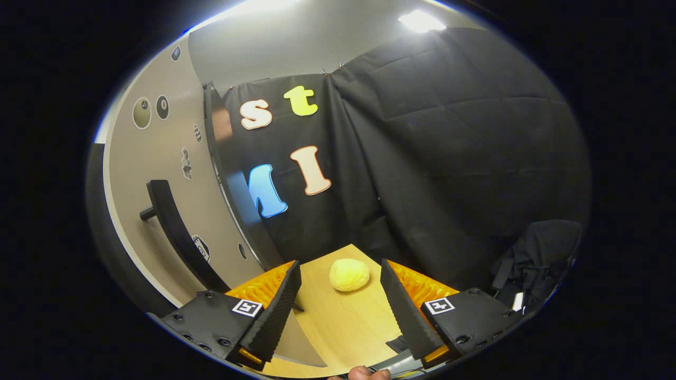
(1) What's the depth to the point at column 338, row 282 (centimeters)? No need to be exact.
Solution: Somewhere near 58 cm.
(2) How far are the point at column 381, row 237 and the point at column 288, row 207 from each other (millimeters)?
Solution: Around 593 mm, point to point.
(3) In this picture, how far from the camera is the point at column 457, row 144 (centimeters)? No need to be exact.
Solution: 58 cm from the camera.
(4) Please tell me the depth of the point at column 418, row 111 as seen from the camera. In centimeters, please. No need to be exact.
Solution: The camera is 66 cm from the point at column 418, row 111.
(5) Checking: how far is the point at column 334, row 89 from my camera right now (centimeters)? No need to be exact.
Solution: It's about 97 cm away.
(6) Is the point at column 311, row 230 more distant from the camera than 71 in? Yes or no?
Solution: no
